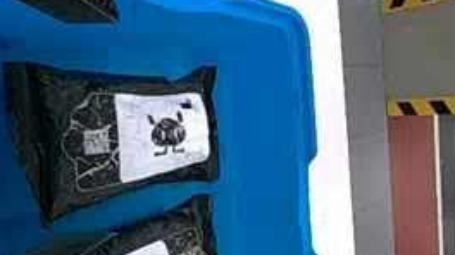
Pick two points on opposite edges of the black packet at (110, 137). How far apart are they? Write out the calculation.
True size ≈ 12.9 cm
Endpoints: (14, 142), (215, 133)
Apparent size = √((215 − 14)² + (142 − 133)²) = 201 px
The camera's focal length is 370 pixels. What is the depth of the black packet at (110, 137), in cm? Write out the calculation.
Distance from the camera = focal length × true size / apparent size = 370 × 12.9 / 201 = 23.7 cm
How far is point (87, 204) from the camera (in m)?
0.219
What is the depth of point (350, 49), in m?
2.012
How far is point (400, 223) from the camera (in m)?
2.486
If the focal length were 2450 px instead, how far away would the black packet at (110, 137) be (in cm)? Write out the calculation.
Distance from the camera = focal length × true size / apparent size = 2450 × 12.9 / 201 = 157.2 cm
